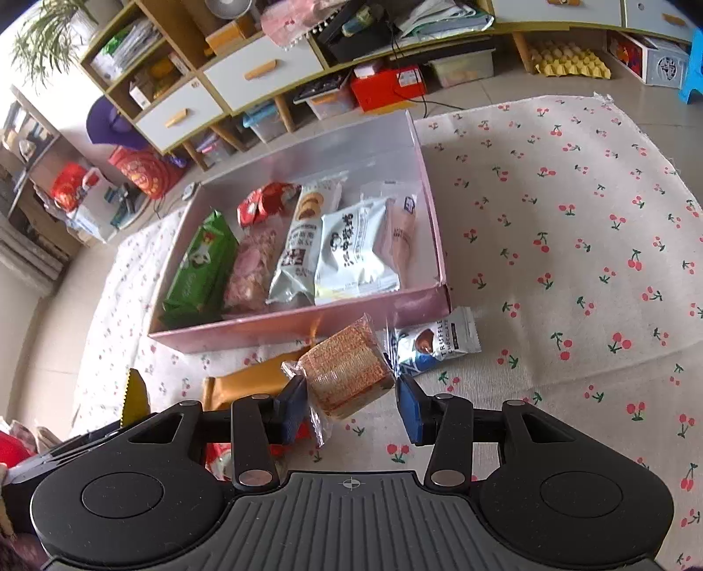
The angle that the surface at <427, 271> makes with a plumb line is 88°.
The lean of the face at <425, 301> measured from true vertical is 0°.
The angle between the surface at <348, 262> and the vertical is 64°.
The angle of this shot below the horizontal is 52°.
